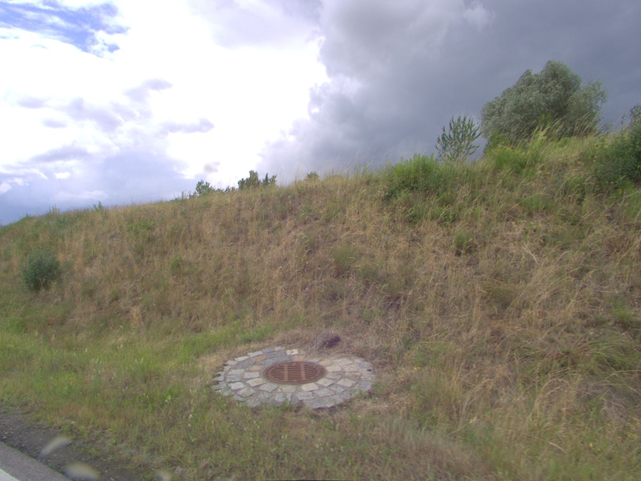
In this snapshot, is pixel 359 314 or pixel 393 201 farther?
pixel 393 201

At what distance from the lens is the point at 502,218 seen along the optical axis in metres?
7.52

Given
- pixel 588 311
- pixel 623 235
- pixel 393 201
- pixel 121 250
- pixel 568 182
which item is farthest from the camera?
pixel 121 250

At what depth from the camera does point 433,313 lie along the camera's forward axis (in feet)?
19.4

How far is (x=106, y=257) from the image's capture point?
12.5m

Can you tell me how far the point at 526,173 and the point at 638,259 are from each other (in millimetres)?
3173

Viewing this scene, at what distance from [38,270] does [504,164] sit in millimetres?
13103

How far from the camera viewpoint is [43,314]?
9328 millimetres

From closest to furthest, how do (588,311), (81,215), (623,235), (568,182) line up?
(588,311) → (623,235) → (568,182) → (81,215)

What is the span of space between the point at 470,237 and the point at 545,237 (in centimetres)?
116

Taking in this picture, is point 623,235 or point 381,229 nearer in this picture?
point 623,235

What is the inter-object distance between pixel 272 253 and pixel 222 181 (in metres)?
5.37

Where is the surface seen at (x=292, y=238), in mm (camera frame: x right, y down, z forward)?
(-667, -51, 9308)

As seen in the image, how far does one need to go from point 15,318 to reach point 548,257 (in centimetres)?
1165

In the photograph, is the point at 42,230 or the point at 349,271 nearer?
the point at 349,271

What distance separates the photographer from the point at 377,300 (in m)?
6.60

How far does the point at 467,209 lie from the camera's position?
7.97m

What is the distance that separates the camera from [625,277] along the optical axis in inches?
219

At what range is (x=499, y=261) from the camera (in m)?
6.51

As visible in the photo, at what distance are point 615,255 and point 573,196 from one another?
1.04 meters

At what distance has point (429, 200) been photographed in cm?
887

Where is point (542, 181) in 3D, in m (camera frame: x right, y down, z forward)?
(4.43, -1.12, 8.05)

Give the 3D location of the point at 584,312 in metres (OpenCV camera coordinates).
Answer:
(3.51, 0.92, 5.33)
